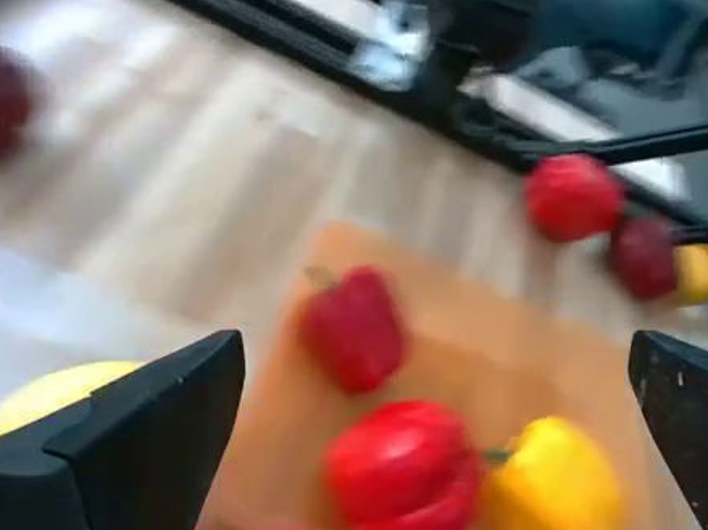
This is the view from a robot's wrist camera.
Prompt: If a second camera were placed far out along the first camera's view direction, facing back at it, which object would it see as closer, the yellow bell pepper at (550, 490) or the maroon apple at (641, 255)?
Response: the maroon apple

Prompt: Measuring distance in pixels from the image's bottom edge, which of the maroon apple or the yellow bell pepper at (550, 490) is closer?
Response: the yellow bell pepper

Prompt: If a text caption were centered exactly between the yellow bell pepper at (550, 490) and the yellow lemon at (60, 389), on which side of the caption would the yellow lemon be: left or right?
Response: left

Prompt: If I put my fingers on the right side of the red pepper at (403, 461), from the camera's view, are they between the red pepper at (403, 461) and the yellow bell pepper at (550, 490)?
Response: yes

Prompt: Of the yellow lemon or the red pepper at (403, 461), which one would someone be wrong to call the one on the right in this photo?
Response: the yellow lemon

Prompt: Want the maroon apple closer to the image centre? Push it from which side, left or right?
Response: right

